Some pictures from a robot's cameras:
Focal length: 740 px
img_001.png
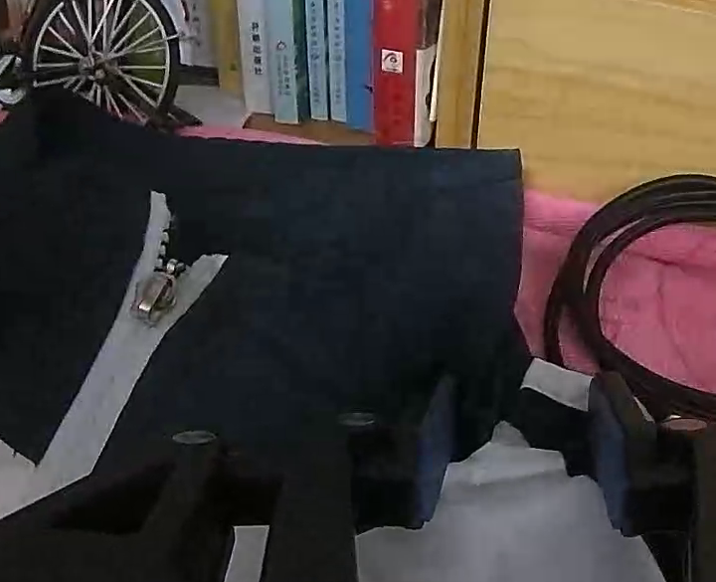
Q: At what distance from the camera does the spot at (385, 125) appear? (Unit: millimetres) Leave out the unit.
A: 227
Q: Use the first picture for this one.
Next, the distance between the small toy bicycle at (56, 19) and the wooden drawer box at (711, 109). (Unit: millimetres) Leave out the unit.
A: 237
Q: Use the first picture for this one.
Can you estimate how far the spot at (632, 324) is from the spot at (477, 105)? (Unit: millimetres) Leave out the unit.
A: 75
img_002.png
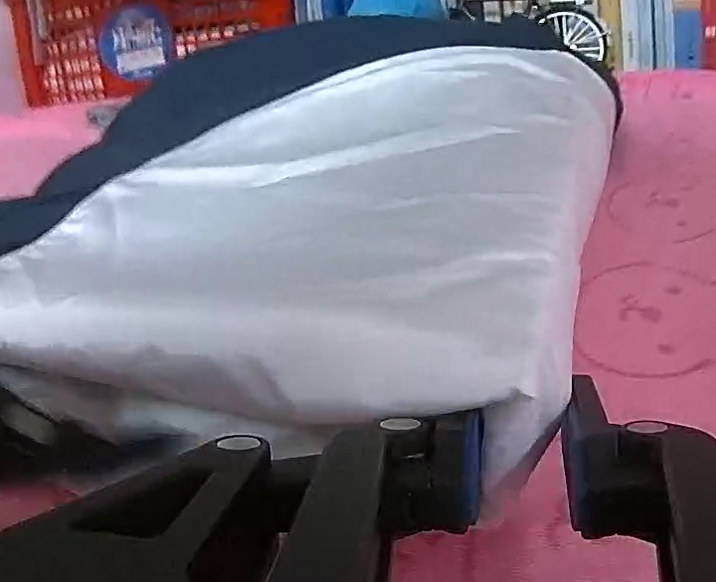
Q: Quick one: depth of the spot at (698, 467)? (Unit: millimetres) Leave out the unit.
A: 80
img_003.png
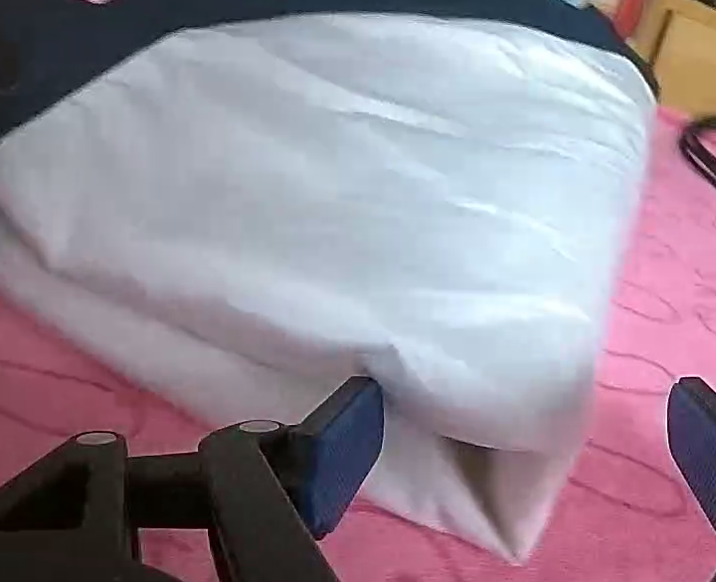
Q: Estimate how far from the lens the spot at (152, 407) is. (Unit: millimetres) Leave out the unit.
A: 190
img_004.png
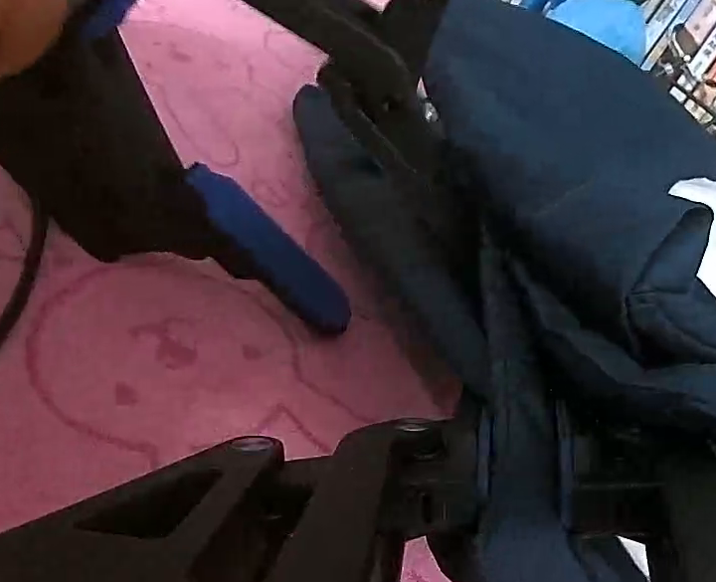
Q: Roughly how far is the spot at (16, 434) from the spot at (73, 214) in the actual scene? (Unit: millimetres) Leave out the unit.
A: 64
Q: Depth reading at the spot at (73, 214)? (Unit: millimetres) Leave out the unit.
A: 186
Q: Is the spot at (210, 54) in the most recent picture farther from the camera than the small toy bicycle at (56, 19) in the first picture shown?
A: Yes
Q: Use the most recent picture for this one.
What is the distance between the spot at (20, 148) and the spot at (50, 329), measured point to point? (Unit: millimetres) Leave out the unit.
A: 44
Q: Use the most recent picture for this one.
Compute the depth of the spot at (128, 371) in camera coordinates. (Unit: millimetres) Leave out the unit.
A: 174
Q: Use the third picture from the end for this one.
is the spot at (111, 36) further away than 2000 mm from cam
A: No
